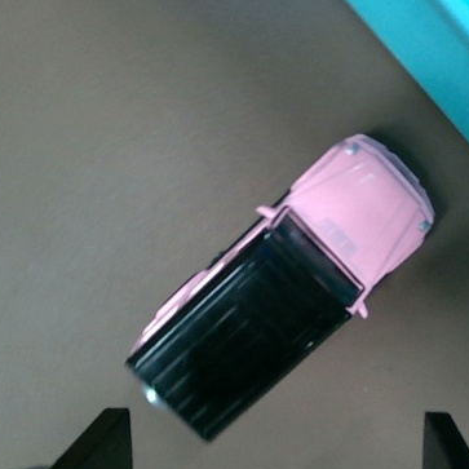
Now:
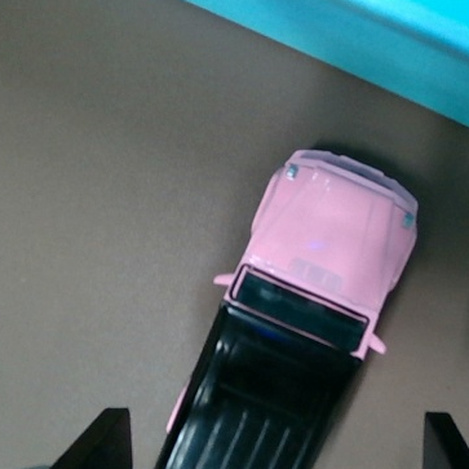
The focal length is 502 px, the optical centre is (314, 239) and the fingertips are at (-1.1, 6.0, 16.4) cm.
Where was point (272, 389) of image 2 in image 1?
[276, 310]
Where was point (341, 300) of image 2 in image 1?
[349, 265]
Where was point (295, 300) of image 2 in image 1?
[314, 250]
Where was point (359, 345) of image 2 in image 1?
[352, 305]
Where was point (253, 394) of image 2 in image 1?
[259, 308]
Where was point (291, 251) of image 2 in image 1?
[326, 211]
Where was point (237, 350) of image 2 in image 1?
[261, 269]
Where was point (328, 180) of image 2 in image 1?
[378, 168]
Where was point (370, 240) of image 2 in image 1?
[390, 228]
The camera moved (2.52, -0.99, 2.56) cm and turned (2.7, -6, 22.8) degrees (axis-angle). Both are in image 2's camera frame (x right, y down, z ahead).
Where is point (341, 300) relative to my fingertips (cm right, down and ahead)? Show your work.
In image 1: (349, 265)
Lens distortion: small
Corrected for the turn = (349, 265) rotated by (-2.7, 6, -22.8) degrees = (413, 262)
Disparity in x = 413 - 341 = 72 px
Pixels from centre = 413 - 314 = 99 px
Depth = (focal length * move right - pixels from centre * move ahead) / disparity = (502 * 2.52 - 99 * 2.56) / 72 = (1265.04 - 253.44) / 72 = 1011.6 / 72 = 14.1 cm
Right of the camera = (x - centre x) * depth / focal length = (341 - 314) * 14.1 / 502 = 0.8 cm
Down from the camera = (y - centre y) * depth / focal length = (300 - 239) * 14.1 / 502 = 1.7 cm
From the fingertips = (right, down, depth) - fingertips = (0.8, 1.7, 14.1) - (-1.1, 6.0, 16.4) = (1.9, -4.3, -2.3) cm
Is that point where the fingertips would close? no
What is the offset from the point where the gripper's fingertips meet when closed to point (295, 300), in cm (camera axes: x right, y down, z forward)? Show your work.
In image 1: (314, 250)
Lens distortion: small
Corrected for the turn = (314, 250) rotated by (-2.7, 6, -22.8) degrees = (374, 262)
Disparity in x = 374 - 295 = 79 px
Pixels from centre = 374 - 314 = 60 px
Depth = (focal length * move right - pixels from centre * move ahead) / disparity = (502 * 2.52 - 60 * 2.56) / 79 = (1265.04 - 153.6) / 79 = 1111.44 / 79 = 14.1 cm
Right of the camera = (x - centre x) * depth / focal length = (295 - 314) * 14.1 / 502 = -0.5 cm
Down from the camera = (y - centre y) * depth / focal length = (300 - 239) * 14.1 / 502 = 1.7 cm
From the fingertips = (right, down, depth) - fingertips = (-0.5, 1.7, 14.1) - (-1.1, 6.0, 16.4) = (0.6, -4.3, -2.3) cm
Is that point where the fingertips would close? no
